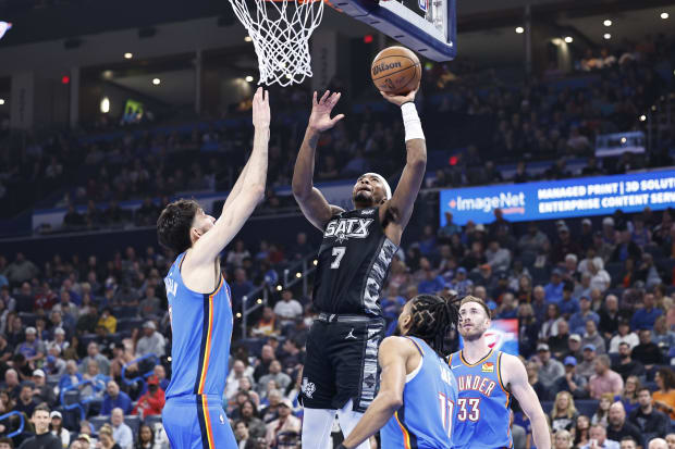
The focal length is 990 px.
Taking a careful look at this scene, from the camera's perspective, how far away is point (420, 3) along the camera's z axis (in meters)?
8.25

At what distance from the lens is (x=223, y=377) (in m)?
5.11

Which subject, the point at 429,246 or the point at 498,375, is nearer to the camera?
the point at 498,375

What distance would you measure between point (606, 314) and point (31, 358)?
413 inches

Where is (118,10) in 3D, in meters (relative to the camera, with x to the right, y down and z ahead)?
(-6.36, -6.22, 28.66)

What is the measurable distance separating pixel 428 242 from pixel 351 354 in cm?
1429

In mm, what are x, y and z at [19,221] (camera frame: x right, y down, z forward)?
(-9259, -95, 28719)

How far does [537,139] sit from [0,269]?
13394 millimetres

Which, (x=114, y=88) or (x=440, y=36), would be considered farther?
(x=114, y=88)

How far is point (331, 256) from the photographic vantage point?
610 cm

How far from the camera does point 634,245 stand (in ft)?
54.8

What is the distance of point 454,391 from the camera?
18.2 ft

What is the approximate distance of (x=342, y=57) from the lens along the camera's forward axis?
29375 millimetres

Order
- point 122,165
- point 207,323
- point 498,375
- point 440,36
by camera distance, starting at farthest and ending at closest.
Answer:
point 122,165
point 440,36
point 498,375
point 207,323

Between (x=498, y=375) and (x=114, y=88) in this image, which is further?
(x=114, y=88)

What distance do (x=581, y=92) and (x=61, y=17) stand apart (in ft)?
51.1

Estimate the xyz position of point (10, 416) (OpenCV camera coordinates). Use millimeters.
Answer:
(-4981, 2934, 15039)

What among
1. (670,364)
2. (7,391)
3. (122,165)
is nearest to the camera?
(670,364)

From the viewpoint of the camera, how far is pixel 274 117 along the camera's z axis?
1093 inches

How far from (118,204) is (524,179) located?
1088 cm

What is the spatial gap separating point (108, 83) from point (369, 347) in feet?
103

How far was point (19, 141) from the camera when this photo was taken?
31.9 m

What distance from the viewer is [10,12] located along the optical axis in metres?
29.8
